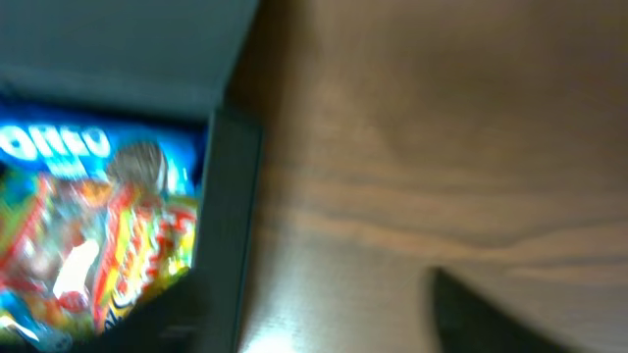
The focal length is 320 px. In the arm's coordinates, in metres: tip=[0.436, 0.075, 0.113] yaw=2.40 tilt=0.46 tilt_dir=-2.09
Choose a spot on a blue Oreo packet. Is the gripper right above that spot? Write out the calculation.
Blue Oreo packet: pixel (77, 145)
Where the gripper would land: (331, 228)
Offset right in the picture ≈ -0.155 m
Offset up in the picture ≈ 0.053 m
Picture right, in the arm's axes = (cos(yaw), sin(yaw)) = (cos(2.40), sin(2.40)) = (-0.737, 0.675)
Picture up, in the arm's axes = (-sin(yaw), cos(yaw)) = (-0.675, -0.737)
Move = offset right · picture right + offset up · picture up = -0.155 · (-0.737, 0.675) + 0.053 · (-0.675, -0.737) = (0.078, -0.144) m
New position = tip + move = (0.436, 0.075) + (0.078, -0.144) = (0.514, -0.069) m
Length of the move = √(0.078² + (-0.144)²) = 0.164 m
Lined up (within 0.02 m)? 0.164 ≥ 0.02, so no
